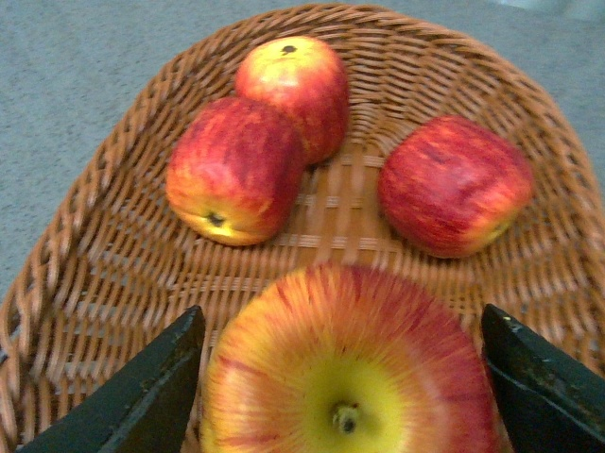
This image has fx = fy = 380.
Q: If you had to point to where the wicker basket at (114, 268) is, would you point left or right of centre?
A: Left.
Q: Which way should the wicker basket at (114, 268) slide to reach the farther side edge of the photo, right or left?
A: Right.
